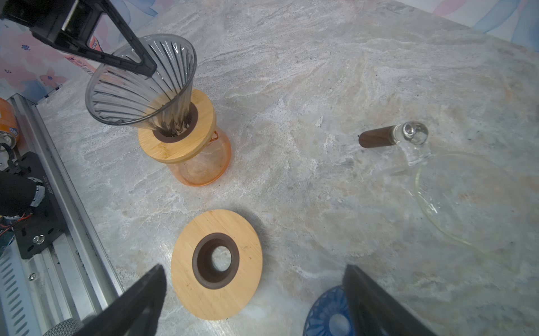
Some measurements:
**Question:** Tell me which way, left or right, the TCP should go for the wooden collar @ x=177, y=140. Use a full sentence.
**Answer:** Relative to the gripper, the wooden collar @ x=177, y=140 is on the left.

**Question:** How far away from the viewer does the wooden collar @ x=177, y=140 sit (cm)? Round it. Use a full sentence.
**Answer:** Relative to the camera, the wooden collar @ x=177, y=140 sits at a depth of 22 centimeters.

